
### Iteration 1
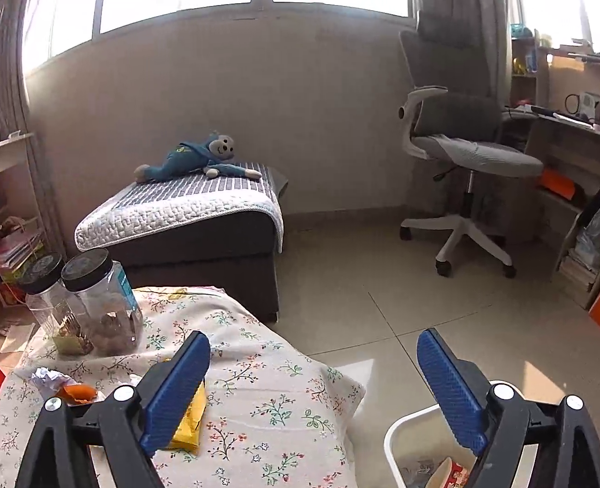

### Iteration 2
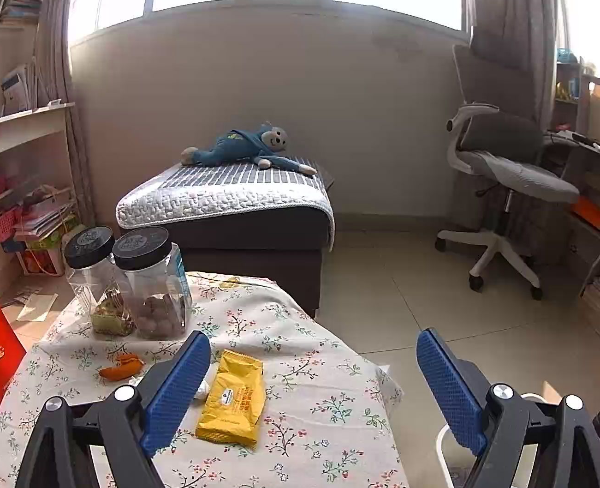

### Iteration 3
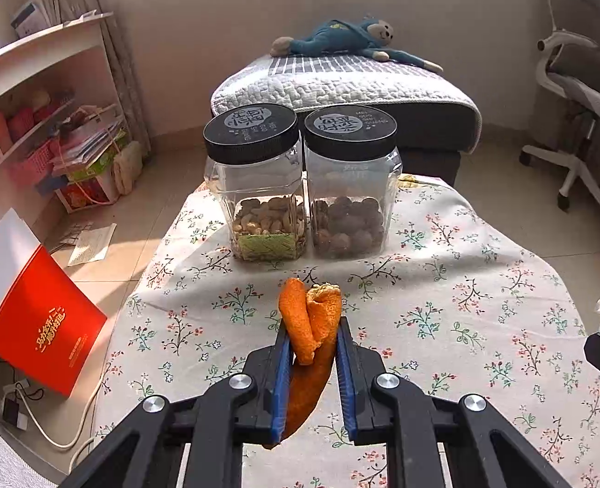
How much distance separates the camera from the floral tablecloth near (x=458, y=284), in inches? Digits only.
11.9
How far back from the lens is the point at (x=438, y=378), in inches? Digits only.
9.1
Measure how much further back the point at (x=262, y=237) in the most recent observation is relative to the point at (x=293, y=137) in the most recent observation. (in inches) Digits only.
2.8
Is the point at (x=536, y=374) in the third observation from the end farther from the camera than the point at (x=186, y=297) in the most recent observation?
yes
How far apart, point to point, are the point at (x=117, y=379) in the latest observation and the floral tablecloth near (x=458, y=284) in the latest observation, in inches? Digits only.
16.4
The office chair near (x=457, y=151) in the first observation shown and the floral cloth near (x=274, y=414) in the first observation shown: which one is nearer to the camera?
floral cloth
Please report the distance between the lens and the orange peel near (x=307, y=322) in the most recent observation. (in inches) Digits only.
4.0
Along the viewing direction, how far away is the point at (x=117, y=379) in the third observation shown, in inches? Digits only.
9.7
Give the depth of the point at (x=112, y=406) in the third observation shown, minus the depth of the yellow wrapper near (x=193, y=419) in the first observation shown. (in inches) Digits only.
-2.2
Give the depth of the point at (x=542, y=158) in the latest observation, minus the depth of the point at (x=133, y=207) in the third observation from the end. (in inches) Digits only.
10.4
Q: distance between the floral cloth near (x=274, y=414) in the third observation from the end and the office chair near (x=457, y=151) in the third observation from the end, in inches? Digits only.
36.0
